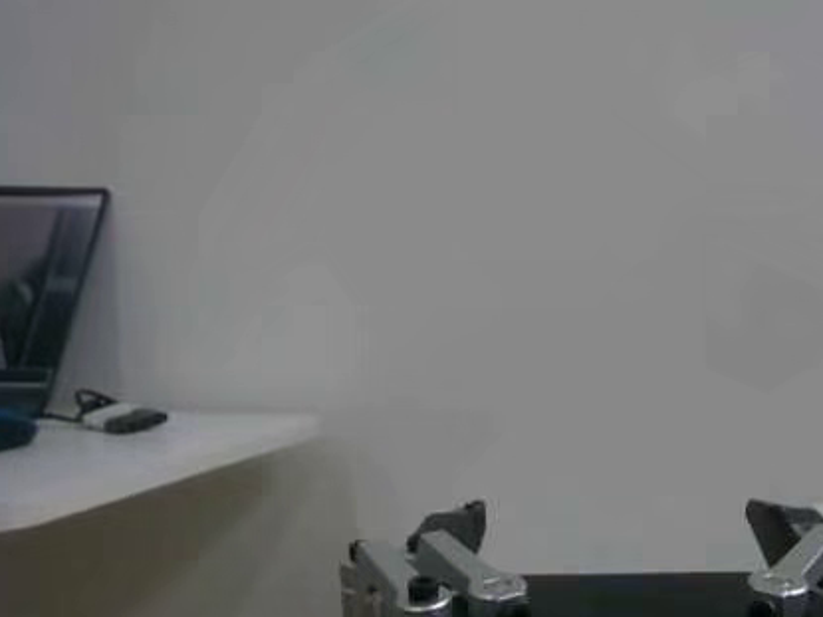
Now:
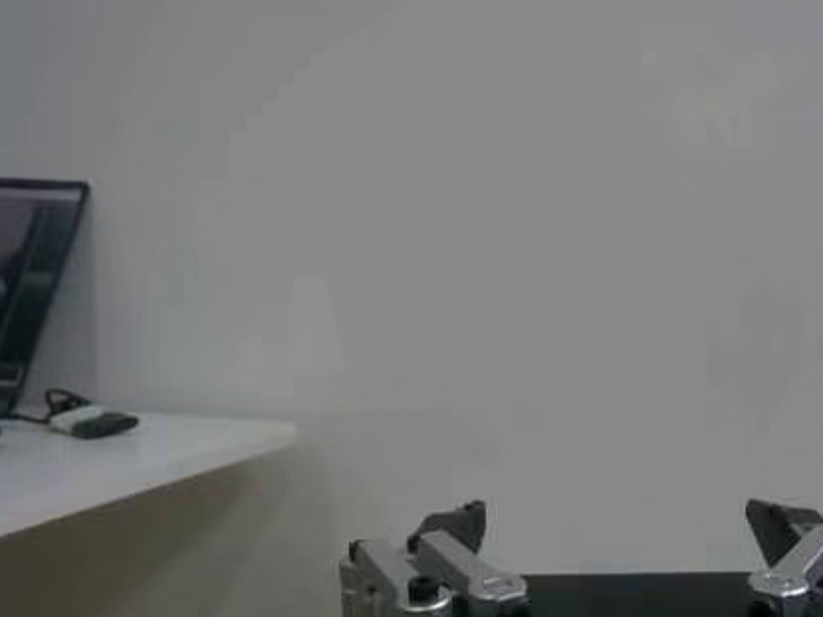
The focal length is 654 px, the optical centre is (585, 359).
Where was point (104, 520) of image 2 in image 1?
[132, 518]
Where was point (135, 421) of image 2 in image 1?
[165, 417]
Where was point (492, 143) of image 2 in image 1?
[501, 136]
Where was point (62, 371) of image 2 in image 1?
[90, 373]
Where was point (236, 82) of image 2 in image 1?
[249, 85]
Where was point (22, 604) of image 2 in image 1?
[56, 601]
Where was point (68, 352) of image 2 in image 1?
[92, 354]
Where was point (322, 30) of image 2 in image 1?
[331, 31]
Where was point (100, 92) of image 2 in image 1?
[116, 99]
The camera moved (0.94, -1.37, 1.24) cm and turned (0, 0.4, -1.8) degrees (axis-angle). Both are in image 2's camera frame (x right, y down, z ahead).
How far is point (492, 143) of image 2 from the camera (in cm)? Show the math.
Same point in image 1: (501, 136)
Lens distortion: small
With the camera's turn undone = (501, 136) rotated by (0, -0.4, 1.8) degrees = (503, 133)
Disparity in x = 503 − 492 = 11 px
Pixels from centre = 503 − 585 = -82 px
Depth = (focal length × move right − pixels from centre × move ahead) / disparity = (654 × 0.94 − (-82) × 1.24) / 11 = (614.76 − (-101.68)) / 11 = 716.44 / 11 = 65.1 cm
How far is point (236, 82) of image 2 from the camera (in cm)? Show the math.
Same point in image 1: (249, 85)
Lens distortion: small
With the camera's turn undone = (249, 85) rotated by (0, -0.4, 1.8) degrees = (252, 73)
Disparity in x = 252 − 236 = 16 px
Pixels from centre = 252 − 585 = -333 px
Depth = (focal length × move right − pixels from centre × move ahead) / disparity = (654 × 0.94 − (-333) × 1.24) / 16 = (614.76 − (-412.92)) / 16 = 1027.68 / 16 = 64.2 cm
